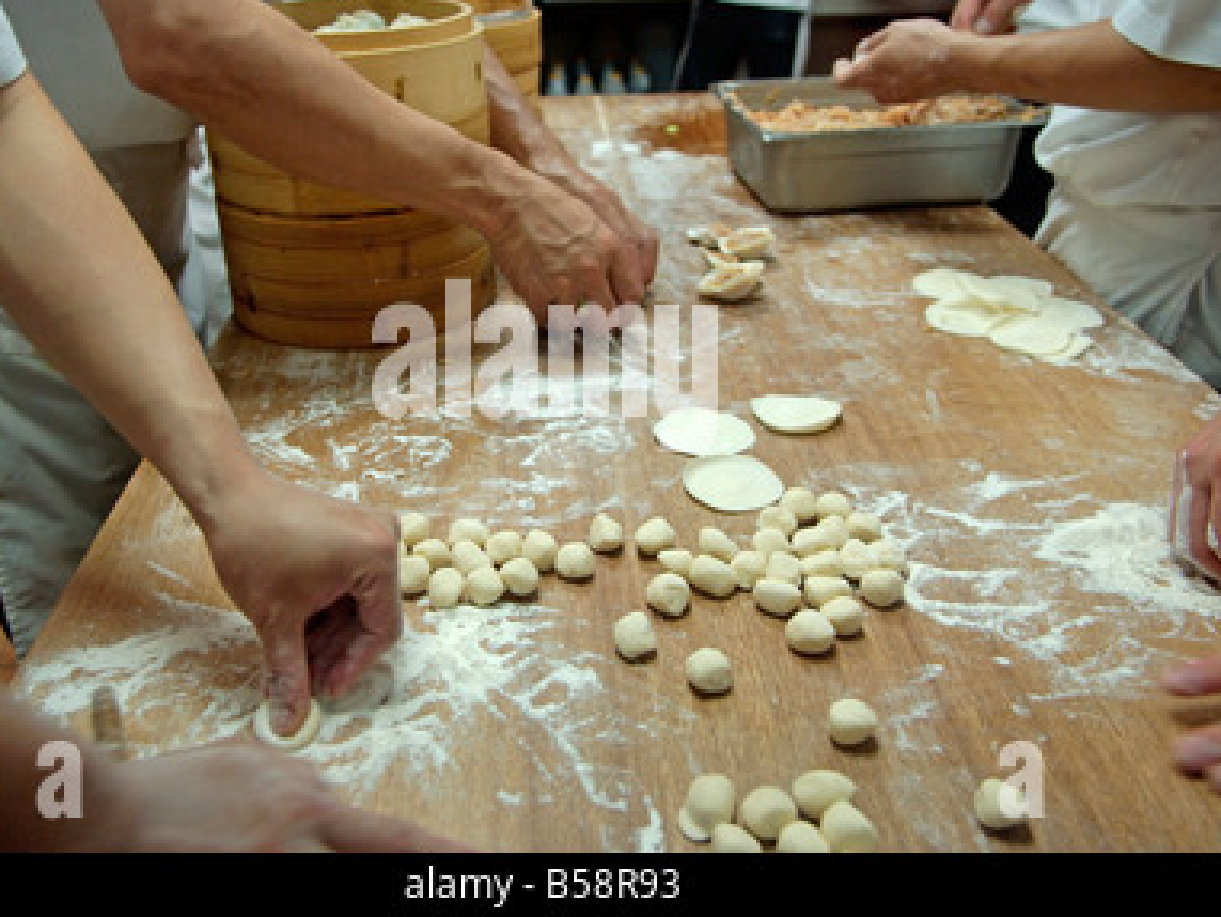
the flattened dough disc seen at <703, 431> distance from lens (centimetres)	111.1
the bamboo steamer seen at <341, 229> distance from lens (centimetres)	122.2
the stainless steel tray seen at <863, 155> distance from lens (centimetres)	153.6
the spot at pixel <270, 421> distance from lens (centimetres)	115.1
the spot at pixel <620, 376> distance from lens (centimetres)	121.0
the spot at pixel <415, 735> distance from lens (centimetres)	84.3
